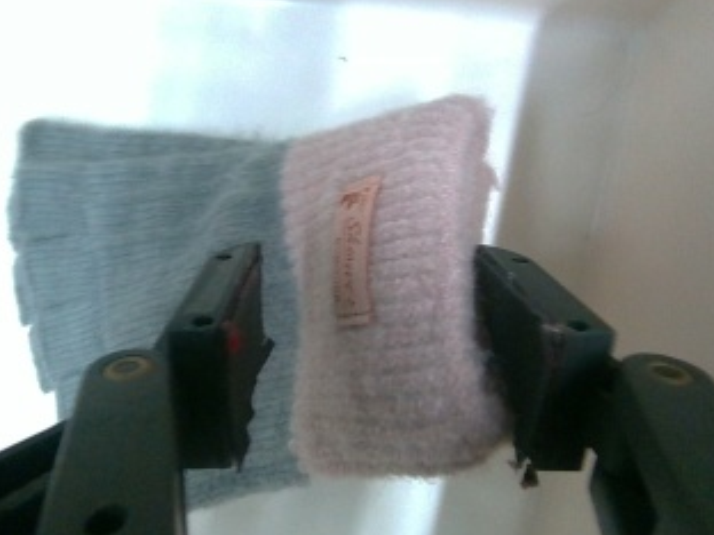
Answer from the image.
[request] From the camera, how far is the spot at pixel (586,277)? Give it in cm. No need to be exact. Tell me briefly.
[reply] The spot at pixel (586,277) is at a depth of 15 centimeters.
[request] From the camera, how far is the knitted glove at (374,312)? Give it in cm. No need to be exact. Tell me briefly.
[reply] The knitted glove at (374,312) is at a depth of 10 centimeters.
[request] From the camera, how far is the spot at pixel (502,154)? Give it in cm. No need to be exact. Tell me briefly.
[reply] The spot at pixel (502,154) is at a depth of 16 centimeters.
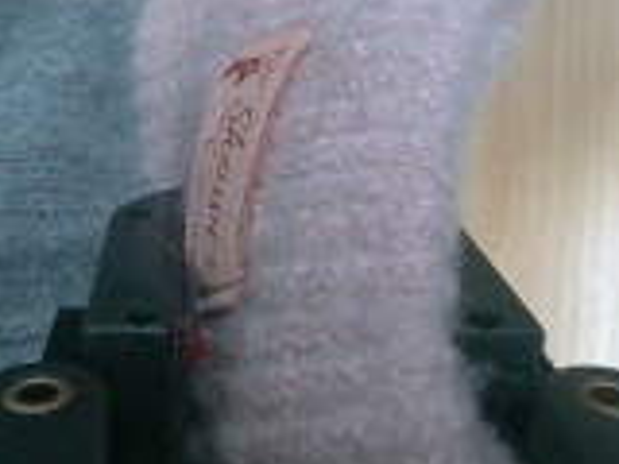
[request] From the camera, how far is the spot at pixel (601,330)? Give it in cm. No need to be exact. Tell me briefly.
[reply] The spot at pixel (601,330) is at a depth of 30 centimeters.
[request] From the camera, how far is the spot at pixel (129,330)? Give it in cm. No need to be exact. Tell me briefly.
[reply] The spot at pixel (129,330) is at a depth of 8 centimeters.
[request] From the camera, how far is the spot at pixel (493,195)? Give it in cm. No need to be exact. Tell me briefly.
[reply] The spot at pixel (493,195) is at a depth of 32 centimeters.
